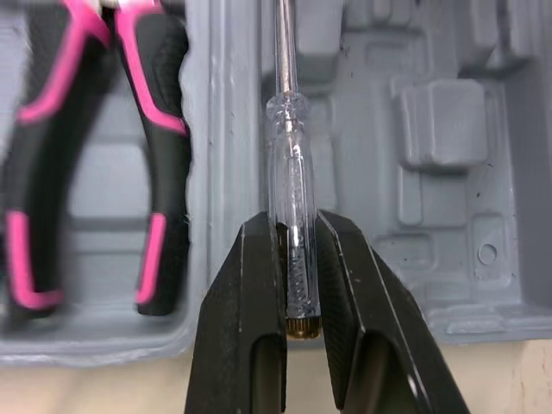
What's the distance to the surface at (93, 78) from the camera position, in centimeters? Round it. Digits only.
11
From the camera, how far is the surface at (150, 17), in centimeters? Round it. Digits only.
10
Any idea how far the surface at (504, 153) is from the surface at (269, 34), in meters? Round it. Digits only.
0.10
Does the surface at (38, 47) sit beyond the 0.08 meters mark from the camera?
yep
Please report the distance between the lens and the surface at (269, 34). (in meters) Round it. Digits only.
0.11
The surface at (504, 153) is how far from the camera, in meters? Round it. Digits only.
0.13
